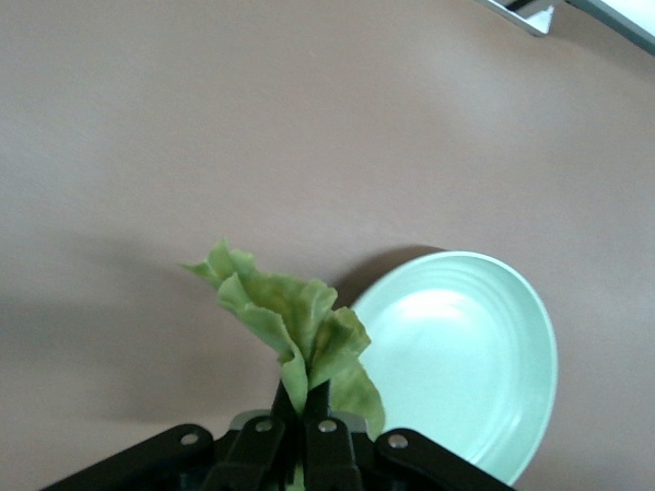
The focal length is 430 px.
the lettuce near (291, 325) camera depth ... 14.7 cm
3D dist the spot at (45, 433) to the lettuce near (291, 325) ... 18.2 cm
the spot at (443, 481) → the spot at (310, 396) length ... 5.5 cm
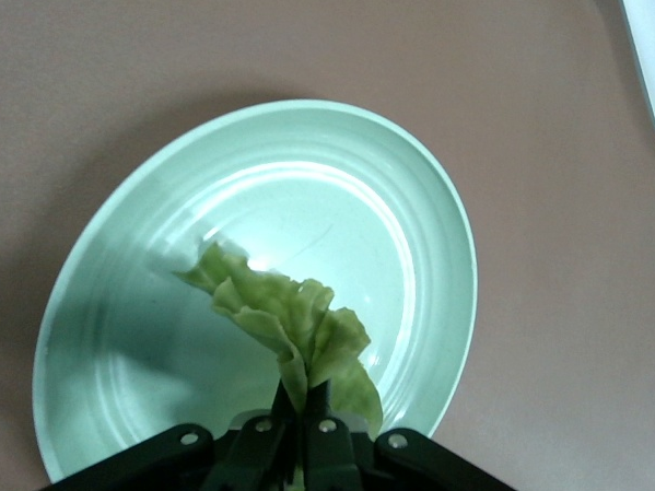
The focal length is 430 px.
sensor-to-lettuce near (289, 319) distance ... 14.6 cm
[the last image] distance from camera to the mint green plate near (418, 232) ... 21.4 cm
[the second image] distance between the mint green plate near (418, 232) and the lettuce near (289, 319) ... 9.6 cm
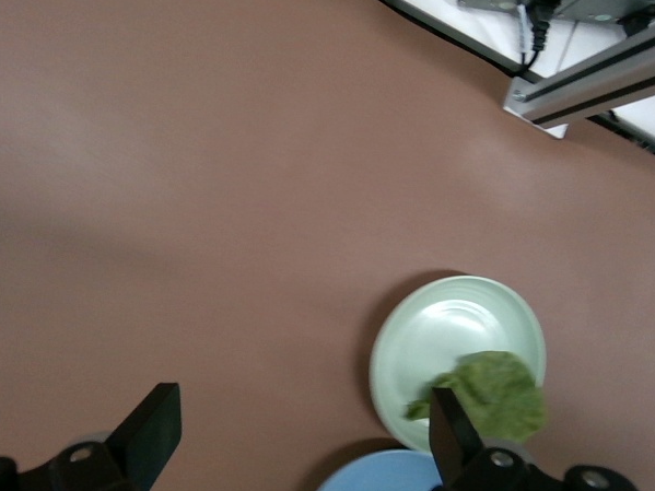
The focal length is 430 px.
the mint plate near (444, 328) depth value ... 46.2 cm
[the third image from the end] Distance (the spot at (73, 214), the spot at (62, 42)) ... 9.0 cm
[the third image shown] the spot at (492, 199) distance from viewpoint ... 47.2 cm
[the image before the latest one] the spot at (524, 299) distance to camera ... 30.0 cm
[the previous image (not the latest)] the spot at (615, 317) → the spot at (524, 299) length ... 15.4 cm
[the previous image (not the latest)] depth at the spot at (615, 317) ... 38.5 cm
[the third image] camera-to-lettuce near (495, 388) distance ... 46.0 cm
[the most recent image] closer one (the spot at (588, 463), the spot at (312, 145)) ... The spot at (312, 145)
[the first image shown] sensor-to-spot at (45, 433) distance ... 23.1 cm
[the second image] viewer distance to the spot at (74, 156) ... 14.1 cm
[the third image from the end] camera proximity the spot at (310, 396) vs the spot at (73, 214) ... The spot at (310, 396)
